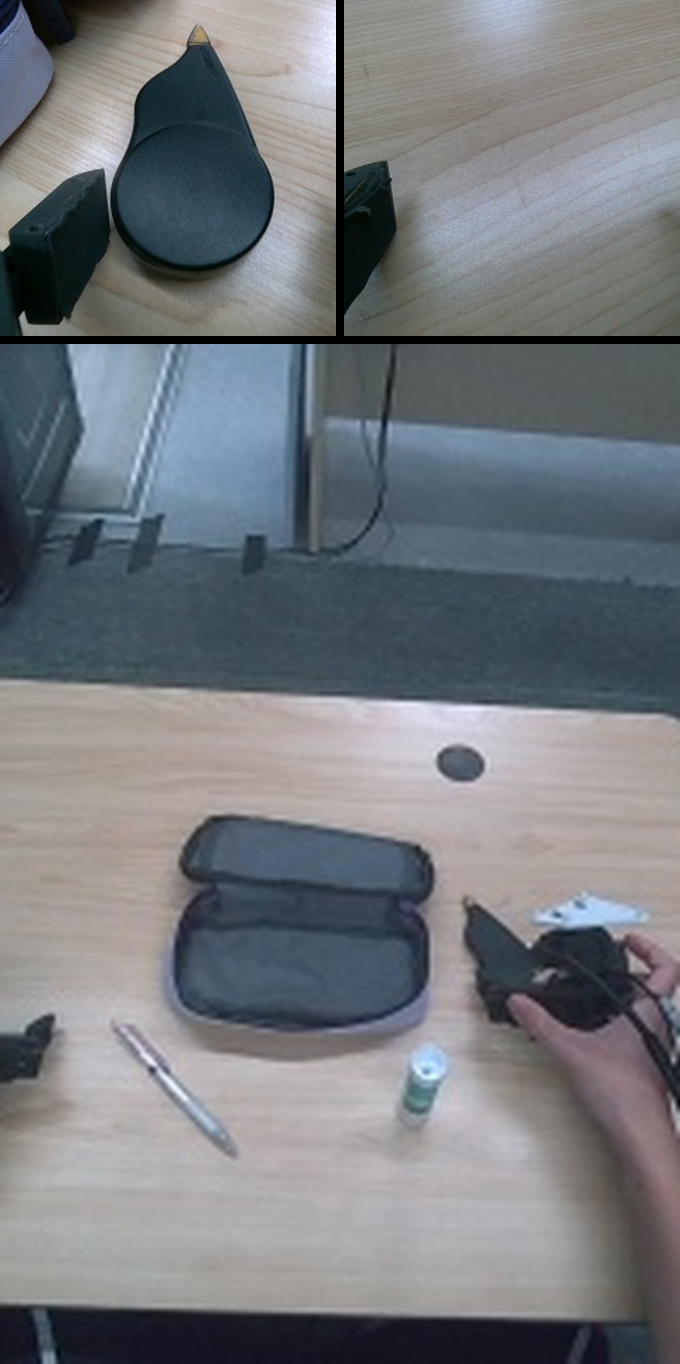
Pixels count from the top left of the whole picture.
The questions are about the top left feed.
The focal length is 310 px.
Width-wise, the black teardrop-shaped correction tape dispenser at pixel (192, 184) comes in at 1.9 inches.
